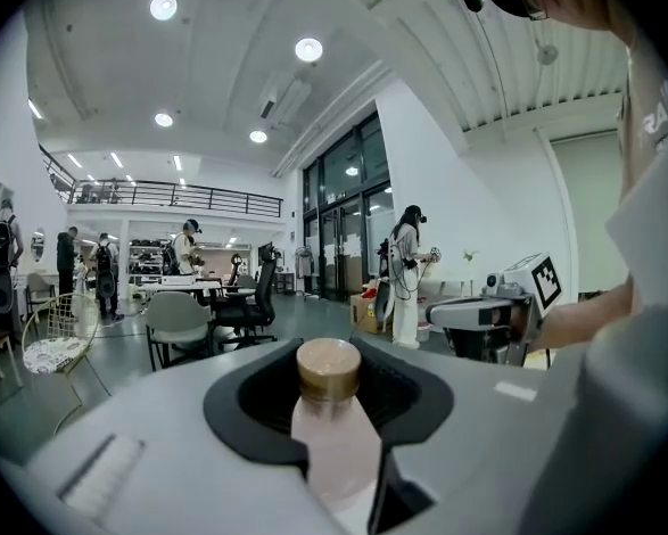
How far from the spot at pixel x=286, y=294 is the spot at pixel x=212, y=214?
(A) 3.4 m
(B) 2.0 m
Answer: (A)
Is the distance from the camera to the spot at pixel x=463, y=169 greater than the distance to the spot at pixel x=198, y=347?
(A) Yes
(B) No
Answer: (A)
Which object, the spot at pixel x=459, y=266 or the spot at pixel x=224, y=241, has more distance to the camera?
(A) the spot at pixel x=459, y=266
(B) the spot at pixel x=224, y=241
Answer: (B)
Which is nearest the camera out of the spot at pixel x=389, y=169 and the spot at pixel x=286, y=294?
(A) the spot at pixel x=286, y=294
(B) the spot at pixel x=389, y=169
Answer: (B)
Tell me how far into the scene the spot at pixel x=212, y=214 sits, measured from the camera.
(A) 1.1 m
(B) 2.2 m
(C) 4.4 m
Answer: (C)
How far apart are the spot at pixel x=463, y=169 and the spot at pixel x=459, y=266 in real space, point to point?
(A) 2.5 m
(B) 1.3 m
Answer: (B)
